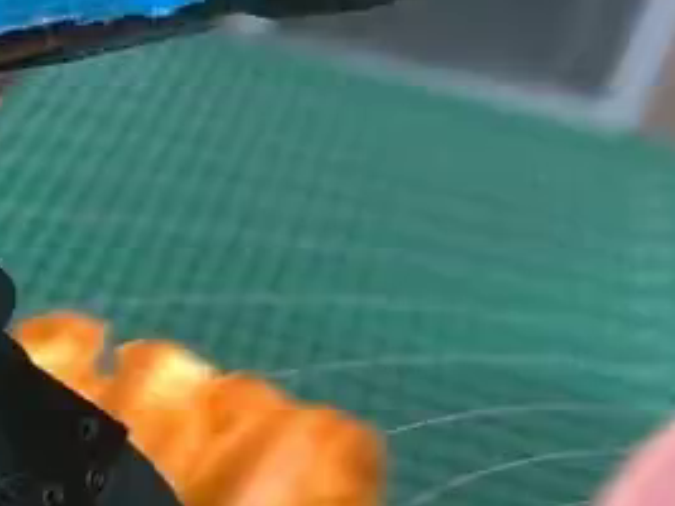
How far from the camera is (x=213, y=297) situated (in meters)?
0.334

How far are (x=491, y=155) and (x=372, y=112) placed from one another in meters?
0.052

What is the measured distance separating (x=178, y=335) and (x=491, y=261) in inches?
4.66

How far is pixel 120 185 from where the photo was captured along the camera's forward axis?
36.4 cm

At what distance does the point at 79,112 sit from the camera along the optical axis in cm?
38.9

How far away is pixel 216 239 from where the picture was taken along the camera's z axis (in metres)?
0.353

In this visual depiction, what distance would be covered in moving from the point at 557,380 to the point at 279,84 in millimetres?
173

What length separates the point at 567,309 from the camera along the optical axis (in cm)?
35.5

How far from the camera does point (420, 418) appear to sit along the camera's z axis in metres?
0.314

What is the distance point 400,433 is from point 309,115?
0.503 feet

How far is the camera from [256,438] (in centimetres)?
25.5

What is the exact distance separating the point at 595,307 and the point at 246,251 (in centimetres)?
12.4

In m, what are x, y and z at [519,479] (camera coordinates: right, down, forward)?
(0.053, 0.066, 0.305)

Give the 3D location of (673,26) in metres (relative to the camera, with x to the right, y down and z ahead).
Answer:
(0.420, -0.285, 1.255)

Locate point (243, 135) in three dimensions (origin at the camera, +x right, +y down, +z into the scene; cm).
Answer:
(-3.8, -4.7, 39.4)

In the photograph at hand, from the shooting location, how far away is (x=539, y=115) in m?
0.432

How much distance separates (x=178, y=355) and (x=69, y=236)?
9.6 cm

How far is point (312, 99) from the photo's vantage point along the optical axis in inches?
16.39
